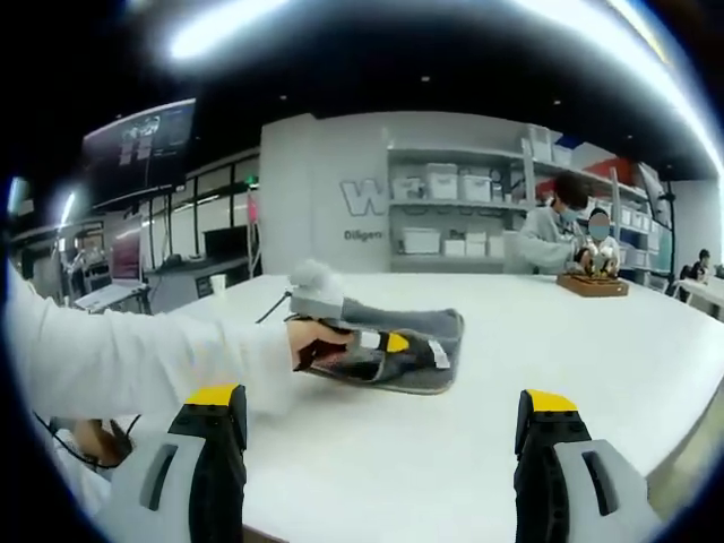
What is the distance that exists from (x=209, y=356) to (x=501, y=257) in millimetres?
2604

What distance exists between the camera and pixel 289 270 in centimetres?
293.2

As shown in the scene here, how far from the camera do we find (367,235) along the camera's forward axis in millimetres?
2881

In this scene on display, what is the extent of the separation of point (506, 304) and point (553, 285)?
0.477m

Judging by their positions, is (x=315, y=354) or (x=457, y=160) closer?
(x=315, y=354)

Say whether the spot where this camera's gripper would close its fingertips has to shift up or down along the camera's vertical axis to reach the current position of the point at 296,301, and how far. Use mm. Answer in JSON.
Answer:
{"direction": "up", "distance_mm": 33}

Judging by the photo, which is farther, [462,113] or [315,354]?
[462,113]

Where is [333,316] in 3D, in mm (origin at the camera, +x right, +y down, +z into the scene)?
(-51, 41, 286)

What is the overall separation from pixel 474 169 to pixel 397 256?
1520 mm

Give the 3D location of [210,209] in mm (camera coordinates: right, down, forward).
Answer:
(-2952, -1308, 3422)

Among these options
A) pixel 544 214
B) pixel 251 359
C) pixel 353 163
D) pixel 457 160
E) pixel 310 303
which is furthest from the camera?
pixel 353 163

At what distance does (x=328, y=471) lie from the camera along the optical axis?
0.628 feet

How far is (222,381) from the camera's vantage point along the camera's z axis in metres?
0.195

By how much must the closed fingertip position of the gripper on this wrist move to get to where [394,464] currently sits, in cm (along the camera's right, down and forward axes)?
(0.9, 13.9, 7.4)

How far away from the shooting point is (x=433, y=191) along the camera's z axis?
207.8 centimetres

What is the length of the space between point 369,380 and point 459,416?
15.1 cm

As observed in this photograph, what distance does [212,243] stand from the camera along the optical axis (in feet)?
10.233

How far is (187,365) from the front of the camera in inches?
6.71

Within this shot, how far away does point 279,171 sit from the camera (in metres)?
2.646

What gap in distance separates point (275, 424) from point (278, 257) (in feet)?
9.489

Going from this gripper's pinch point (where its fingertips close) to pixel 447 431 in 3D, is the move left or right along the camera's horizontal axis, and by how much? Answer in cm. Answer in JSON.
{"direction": "right", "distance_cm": 7.7}

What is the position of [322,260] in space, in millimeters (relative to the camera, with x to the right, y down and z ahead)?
(-662, -276, 2980)

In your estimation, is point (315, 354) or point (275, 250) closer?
point (315, 354)

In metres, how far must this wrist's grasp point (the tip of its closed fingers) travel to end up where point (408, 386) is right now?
0.236

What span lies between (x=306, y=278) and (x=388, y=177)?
210.5 centimetres

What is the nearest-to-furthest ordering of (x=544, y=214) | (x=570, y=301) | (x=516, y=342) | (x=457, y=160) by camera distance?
(x=516, y=342) < (x=570, y=301) < (x=544, y=214) < (x=457, y=160)

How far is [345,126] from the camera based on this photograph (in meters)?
2.597
